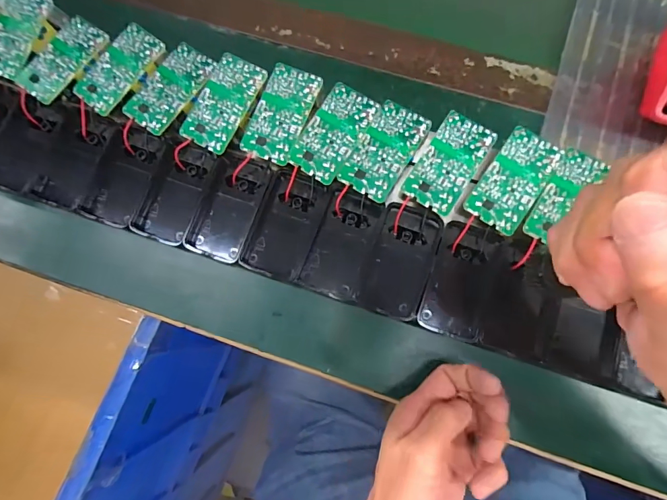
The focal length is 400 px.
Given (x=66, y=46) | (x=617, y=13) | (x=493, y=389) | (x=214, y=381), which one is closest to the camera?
(x=493, y=389)

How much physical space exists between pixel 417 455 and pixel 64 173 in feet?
1.10

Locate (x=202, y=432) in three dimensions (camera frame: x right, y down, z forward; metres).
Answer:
(-0.222, 0.309, 0.681)

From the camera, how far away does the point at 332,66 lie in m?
0.38

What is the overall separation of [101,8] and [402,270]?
334 millimetres

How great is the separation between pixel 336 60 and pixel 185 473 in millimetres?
677

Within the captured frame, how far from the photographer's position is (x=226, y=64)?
1.004 ft

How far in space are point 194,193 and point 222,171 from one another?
1.13 inches

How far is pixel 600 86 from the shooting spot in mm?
369

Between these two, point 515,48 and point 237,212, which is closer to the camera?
point 237,212

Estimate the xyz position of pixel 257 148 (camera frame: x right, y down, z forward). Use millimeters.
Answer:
(-58, -77, 301)

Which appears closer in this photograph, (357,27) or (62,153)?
(62,153)

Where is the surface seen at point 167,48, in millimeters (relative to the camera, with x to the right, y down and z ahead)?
(-131, -160, 312)

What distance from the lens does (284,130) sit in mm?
301

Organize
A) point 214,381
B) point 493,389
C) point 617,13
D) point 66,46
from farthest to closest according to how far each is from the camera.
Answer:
point 214,381
point 617,13
point 66,46
point 493,389

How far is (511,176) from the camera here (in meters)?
0.29

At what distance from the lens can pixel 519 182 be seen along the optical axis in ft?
0.94

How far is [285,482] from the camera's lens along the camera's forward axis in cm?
48.2

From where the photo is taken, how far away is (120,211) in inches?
12.33

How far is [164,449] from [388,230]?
0.47 m

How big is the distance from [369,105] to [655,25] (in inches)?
12.04

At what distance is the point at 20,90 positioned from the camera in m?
0.32

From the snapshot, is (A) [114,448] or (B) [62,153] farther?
(A) [114,448]
